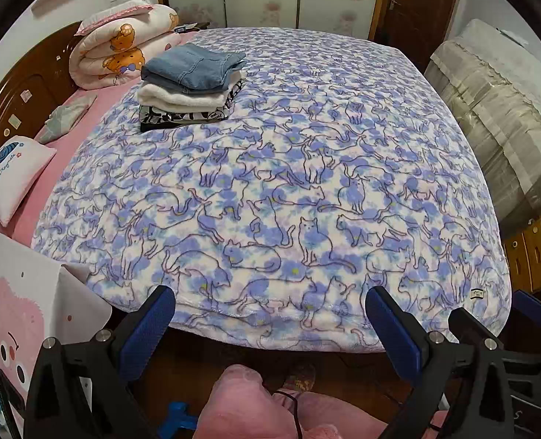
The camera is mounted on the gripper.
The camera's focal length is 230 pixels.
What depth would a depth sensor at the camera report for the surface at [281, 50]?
93.9 cm.
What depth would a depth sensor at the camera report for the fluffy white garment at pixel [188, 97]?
55.2 cm.
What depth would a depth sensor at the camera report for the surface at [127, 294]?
37.9 cm.
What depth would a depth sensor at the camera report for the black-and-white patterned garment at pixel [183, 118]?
59.7 cm.
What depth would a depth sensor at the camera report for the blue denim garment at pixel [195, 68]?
54.5 cm.
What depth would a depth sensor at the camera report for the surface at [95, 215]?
45.8 cm.
